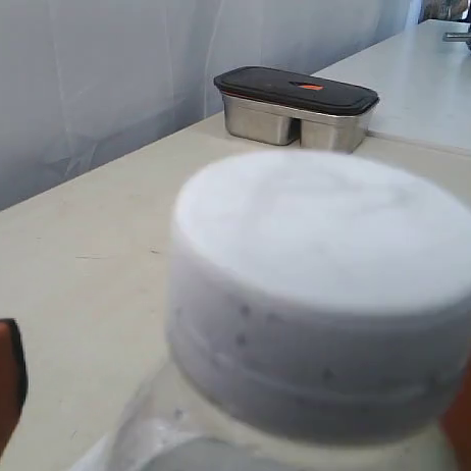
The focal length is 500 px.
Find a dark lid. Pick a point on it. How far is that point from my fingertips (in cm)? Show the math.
Where the fingertips would meet: pixel (228, 355), depth ≈ 12.0 cm
Dark lid: pixel (268, 86), depth ≈ 74.2 cm
Ahead = object depth − fingertip depth = 74.2 − 12.0 = 62.2 cm
Right of the fingertips ≈ 6.8 cm
Down from the fingertips ≈ -23.2 cm
Total distance = √(ahead² + right² + down²) = √(62.2² + 6.8² + (-23.2)²) = 66.7 cm
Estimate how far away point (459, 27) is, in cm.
186.7
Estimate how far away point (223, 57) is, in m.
0.916
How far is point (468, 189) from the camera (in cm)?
62.5
